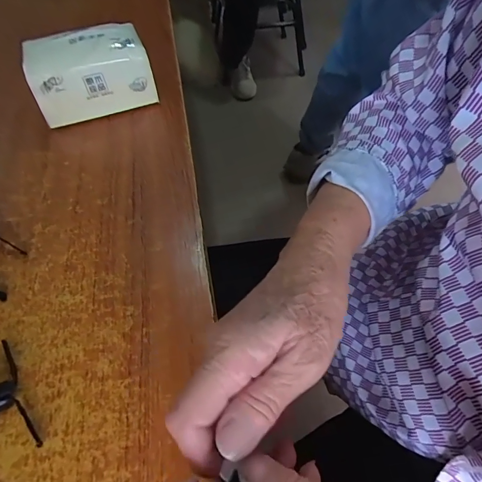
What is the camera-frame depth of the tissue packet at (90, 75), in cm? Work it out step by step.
Edge pixels: (28, 85), (148, 56)
True size across the view ≈ 15.0 cm
Size in the image = sqrt((148 - 28)^2 + (85 - 56)^2) = 123 px
Focal length ≈ 370 px
Depth = focal length * true size / size in the image = 370 * 15.0 / 123 = 45.1 cm
